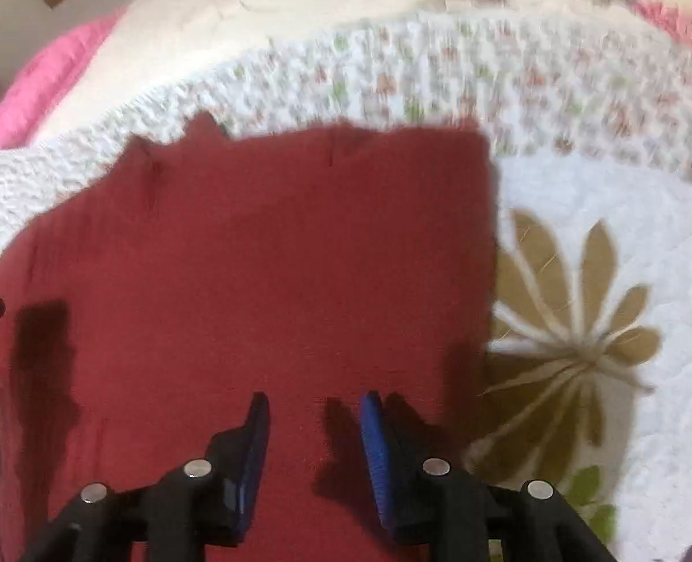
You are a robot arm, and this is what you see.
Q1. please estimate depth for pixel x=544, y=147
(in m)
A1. About 0.164 m

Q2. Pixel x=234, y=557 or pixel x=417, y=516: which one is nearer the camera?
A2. Pixel x=417, y=516

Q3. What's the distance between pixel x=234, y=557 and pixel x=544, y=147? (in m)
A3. About 0.290 m

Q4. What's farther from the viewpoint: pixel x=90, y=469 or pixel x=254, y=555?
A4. Pixel x=90, y=469

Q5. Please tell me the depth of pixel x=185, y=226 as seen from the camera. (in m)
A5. About 0.225 m

